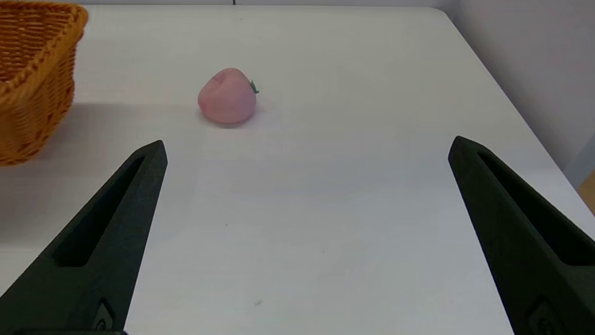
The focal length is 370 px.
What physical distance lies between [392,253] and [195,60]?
0.385 m

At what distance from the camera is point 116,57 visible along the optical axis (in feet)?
1.708

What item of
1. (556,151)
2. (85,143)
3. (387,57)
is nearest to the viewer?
(85,143)

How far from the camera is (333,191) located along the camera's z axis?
1.127ft

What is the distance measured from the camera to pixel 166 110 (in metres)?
0.429

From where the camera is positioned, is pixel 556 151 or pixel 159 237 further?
pixel 556 151

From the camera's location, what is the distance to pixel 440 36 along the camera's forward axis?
1.979 ft

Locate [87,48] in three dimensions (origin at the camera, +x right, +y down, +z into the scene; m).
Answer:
(-0.320, -0.181, 0.539)

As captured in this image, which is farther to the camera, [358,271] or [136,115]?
[136,115]

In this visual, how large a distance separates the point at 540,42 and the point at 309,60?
0.935 feet

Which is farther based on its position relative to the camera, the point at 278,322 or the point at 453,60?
the point at 453,60

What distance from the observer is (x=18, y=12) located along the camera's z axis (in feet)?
1.228

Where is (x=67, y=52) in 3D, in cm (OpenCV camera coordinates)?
(-21.2, -10.6, 32.5)

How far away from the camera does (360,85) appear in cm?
48.4

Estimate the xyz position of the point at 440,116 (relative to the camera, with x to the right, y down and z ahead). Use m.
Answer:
(0.164, -0.059, 0.439)

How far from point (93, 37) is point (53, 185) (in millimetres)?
343

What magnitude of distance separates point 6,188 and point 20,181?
13 mm

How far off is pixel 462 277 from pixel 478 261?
0.074ft

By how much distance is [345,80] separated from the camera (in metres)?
0.490

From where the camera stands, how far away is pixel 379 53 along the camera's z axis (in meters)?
0.552

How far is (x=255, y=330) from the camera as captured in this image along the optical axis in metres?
0.246

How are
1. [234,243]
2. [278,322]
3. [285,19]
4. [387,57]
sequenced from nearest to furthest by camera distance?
1. [278,322]
2. [234,243]
3. [387,57]
4. [285,19]

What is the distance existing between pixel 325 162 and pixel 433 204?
0.106m
